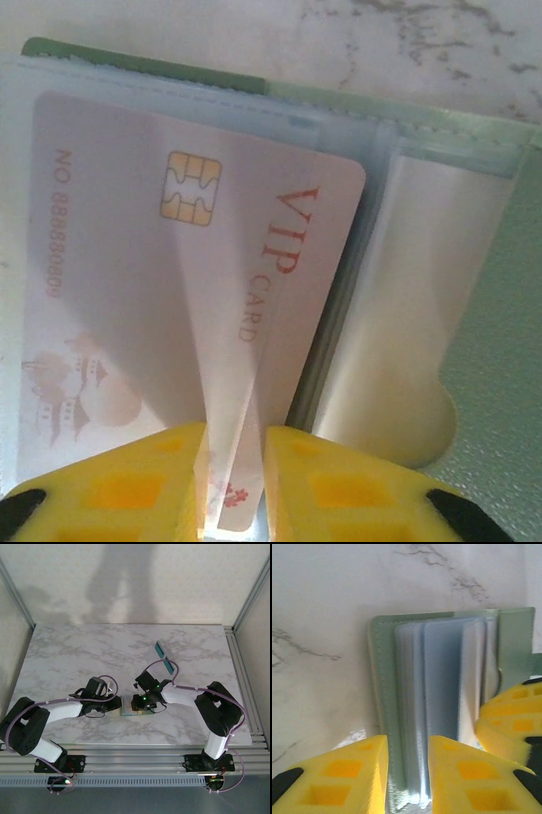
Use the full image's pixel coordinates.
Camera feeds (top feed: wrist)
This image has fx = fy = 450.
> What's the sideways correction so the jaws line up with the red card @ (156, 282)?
Left 0.015 meters
